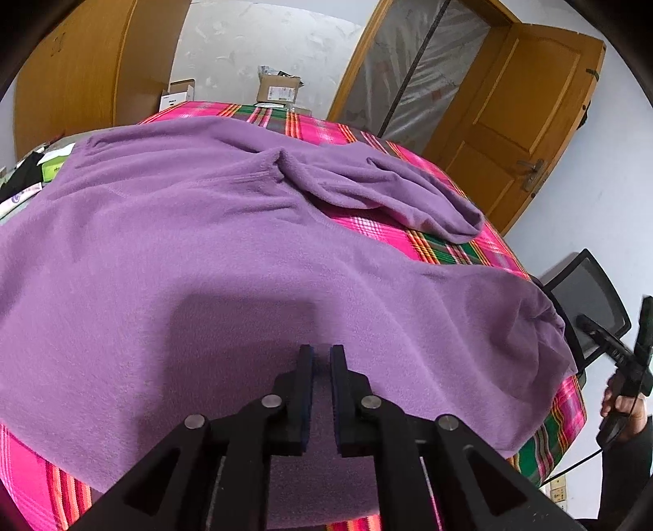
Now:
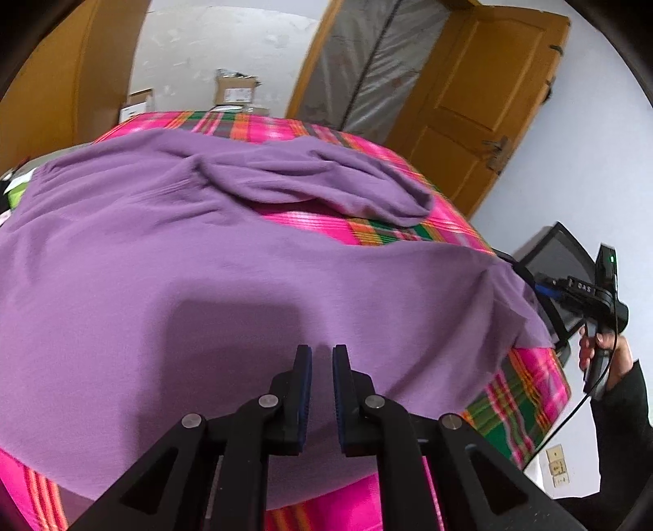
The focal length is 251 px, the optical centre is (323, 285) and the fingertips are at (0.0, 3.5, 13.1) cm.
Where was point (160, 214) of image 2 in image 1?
[230, 203]
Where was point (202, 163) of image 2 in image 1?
[284, 157]
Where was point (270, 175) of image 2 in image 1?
[343, 179]
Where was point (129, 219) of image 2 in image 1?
[194, 204]
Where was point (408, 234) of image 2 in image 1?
[458, 251]
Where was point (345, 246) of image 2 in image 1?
[409, 259]
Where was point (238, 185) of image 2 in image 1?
[316, 185]
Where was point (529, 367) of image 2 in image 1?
[555, 389]
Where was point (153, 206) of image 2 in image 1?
[222, 194]
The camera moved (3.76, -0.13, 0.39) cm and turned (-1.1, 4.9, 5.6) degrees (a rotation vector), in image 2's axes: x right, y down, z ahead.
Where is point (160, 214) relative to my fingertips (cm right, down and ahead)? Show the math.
Same point in image 1: (230, 203)
Lens distortion: too large to triangulate
Depth by eye ~ 15.4 cm
Right of the camera ~ -12.3 cm
Down from the camera ~ -5.4 cm
Offset = (right, down, depth) - fingertips = (-12.3, -5.4, 15.4) - (0.0, 3.5, 13.1) = (-12.3, -8.9, 2.3) cm
Is that point where the fingertips would close? no
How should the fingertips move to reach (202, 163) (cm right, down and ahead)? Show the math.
Same point in image 1: (284, 157)
Lens distortion: too large to triangulate
Depth by eye ~ 15.1 cm
Right of the camera ~ -8.8 cm
Down from the camera ~ -8.9 cm
Offset = (right, down, depth) - fingertips = (-8.8, -8.9, 15.1) - (0.0, 3.5, 13.1) = (-8.8, -12.4, 2.0) cm
Is that point where the fingertips would close? no
